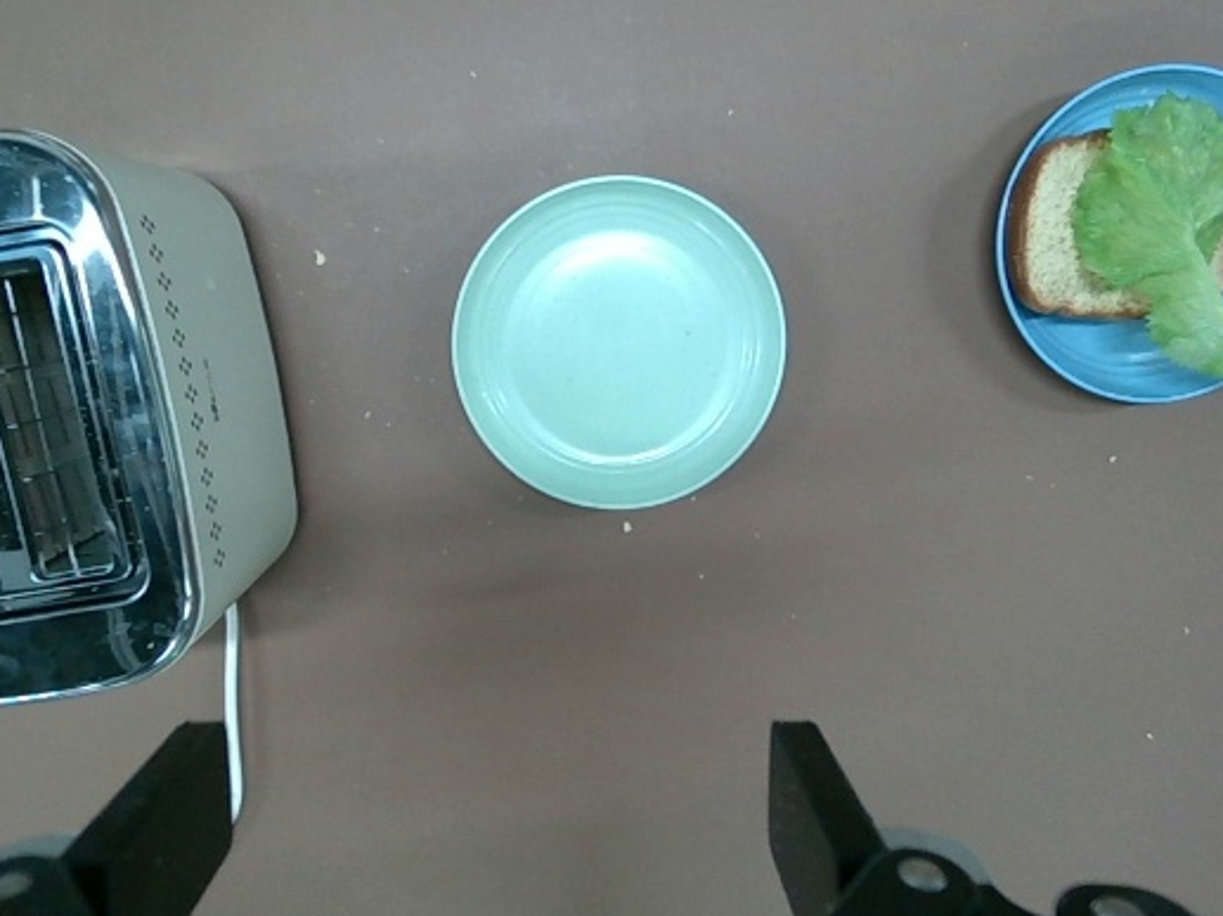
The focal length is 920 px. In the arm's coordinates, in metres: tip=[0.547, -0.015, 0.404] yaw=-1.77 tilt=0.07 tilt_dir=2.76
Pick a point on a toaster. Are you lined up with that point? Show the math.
Toaster: pixel (83, 278)
Spot straight below the gripper: (553, 392)
Gap right in the image ~ -0.192 m
Gap up in the image ~ 0.080 m
Image right, in the arm's axes = (cos(yaw), sin(yaw)) = (cos(-1.77), sin(-1.77)) = (-0.198, -0.980)
Image up, in the arm's axes = (-sin(yaw), cos(yaw)) = (0.980, -0.198)
Move = gap right * image right + gap up * image up = -0.192 * (-0.198, -0.980) + 0.080 * (0.980, -0.198) = (0.116, 0.172) m
Goal = tip + move = (0.547, -0.015) + (0.116, 0.172) = (0.663, 0.157) m
Distance to move = sqrt(0.116**2 + 0.172**2) = 0.207 m
Lined up (within 0.02 m)? 0.207 >= 0.02, so no
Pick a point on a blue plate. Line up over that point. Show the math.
Blue plate: pixel (618, 318)
Spot straight below the gripper: (553, 392)
Gap right in the image ~ 0.041 m
Gap up in the image ~ 0.045 m
Image right, in the arm's axes = (cos(yaw), sin(yaw)) = (cos(-1.77), sin(-1.77)) = (-0.198, -0.980)
Image up, in the arm's axes = (-sin(yaw), cos(yaw)) = (0.980, -0.198)
Move = gap right * image right + gap up * image up = 0.041 * (-0.198, -0.980) + 0.045 * (0.980, -0.198) = (0.036, -0.049) m
Goal = tip + move = (0.547, -0.015) + (0.036, -0.049) = (0.583, -0.064) m
Distance to move = sqrt(0.036**2 + (-0.049)**2) = 0.061 m
Lined up already (within 0.02 m)? 0.061 >= 0.02, so no
